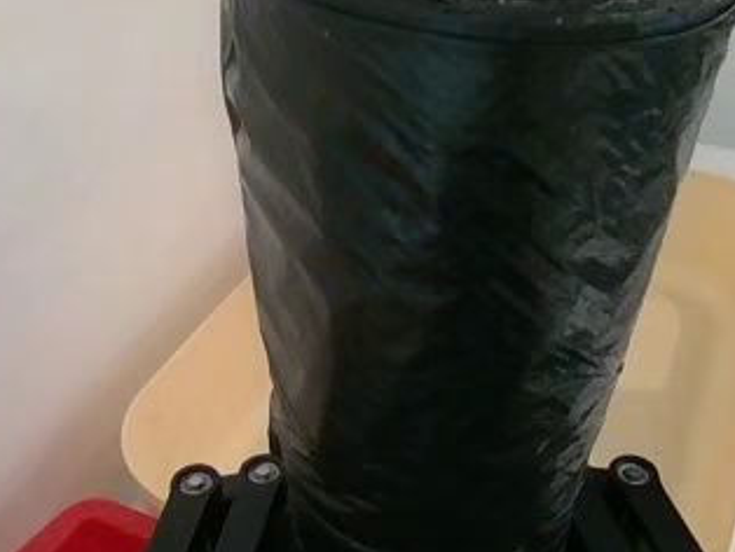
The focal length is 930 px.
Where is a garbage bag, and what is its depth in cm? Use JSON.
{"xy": [471, 47], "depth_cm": 7.3}
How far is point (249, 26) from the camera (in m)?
0.08
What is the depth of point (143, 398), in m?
0.40
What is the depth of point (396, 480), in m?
0.11
